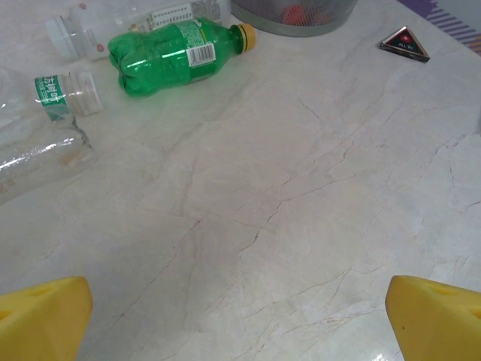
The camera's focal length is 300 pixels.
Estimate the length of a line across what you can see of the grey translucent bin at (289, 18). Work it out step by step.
Real size: about 15.7 cm
Edges: (238, 18), (347, 18)
Apparent size = 347 - 238 = 109 px
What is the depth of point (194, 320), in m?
0.231
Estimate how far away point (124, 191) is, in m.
0.274
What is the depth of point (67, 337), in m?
0.080
